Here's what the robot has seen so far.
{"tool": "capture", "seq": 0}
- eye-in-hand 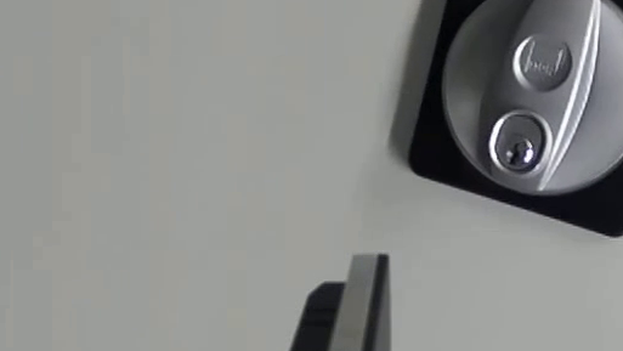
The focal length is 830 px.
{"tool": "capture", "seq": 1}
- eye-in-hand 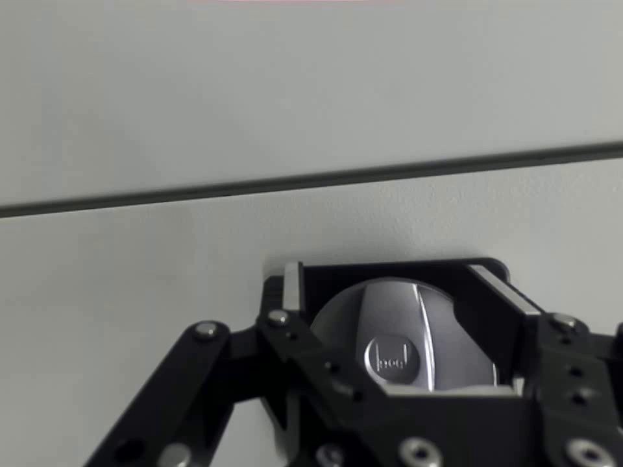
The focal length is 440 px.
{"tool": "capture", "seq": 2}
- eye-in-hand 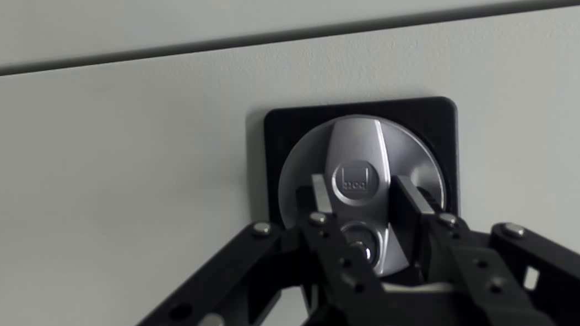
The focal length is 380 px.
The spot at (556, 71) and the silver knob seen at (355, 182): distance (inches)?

about 3.7 inches

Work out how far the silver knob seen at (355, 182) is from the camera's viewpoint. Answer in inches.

about 6.5 inches

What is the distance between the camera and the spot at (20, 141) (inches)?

about 8.8 inches

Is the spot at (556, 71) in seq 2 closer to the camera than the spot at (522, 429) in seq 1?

no

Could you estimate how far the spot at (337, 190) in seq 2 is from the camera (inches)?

about 6.5 inches

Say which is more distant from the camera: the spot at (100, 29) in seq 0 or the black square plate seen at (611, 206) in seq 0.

the spot at (100, 29) in seq 0

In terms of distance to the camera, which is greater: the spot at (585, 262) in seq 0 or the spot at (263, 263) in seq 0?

the spot at (263, 263) in seq 0

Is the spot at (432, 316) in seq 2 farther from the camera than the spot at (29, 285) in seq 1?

no

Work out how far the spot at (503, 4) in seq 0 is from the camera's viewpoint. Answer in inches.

about 11.3 inches

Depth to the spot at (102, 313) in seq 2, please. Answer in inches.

about 8.5 inches

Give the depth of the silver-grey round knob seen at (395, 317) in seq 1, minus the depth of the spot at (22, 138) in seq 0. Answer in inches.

-9.1 inches

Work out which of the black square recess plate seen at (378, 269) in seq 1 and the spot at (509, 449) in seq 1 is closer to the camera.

the spot at (509, 449) in seq 1

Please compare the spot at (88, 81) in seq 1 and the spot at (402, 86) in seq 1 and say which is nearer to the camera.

the spot at (402, 86) in seq 1

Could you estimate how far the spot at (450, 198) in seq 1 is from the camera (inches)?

about 6.9 inches

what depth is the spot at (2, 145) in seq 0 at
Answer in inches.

about 15.9 inches

